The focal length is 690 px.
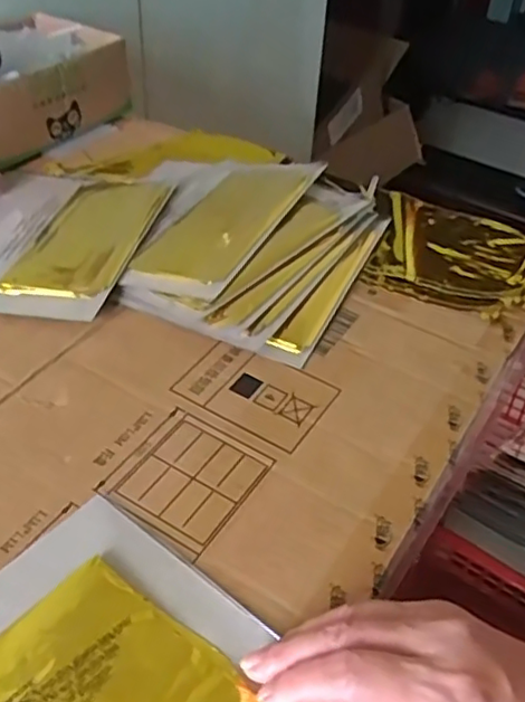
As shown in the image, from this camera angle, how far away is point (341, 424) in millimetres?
425

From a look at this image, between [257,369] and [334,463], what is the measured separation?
0.282ft

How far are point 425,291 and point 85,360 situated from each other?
0.260 m

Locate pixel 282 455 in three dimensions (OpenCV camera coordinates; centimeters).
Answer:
(1.2, 6.2, 40.5)

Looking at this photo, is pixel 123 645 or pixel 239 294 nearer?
pixel 123 645

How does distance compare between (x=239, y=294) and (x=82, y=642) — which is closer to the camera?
(x=82, y=642)

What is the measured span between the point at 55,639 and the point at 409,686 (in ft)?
0.520

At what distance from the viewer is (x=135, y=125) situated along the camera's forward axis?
0.723 meters

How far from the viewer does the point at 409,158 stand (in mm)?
2124

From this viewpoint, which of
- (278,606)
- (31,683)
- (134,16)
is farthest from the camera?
(134,16)

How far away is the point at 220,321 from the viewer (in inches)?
18.32

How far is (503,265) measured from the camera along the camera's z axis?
56.5cm

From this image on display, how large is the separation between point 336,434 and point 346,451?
0.014 metres

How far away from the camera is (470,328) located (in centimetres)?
50.6

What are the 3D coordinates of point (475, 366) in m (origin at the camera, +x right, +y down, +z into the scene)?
(0.146, 0.011, 0.477)

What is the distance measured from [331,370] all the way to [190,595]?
186 mm

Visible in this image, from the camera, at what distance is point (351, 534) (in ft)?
1.208

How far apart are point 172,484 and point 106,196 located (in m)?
0.304

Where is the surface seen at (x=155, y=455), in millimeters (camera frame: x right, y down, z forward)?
(-62, 61, 399)

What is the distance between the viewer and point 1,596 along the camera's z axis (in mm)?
324

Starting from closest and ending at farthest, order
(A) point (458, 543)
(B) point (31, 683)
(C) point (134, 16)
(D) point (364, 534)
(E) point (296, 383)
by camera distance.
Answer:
(B) point (31, 683)
(D) point (364, 534)
(E) point (296, 383)
(A) point (458, 543)
(C) point (134, 16)

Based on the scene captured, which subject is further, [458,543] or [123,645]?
[458,543]

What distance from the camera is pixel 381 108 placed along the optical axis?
6.727ft
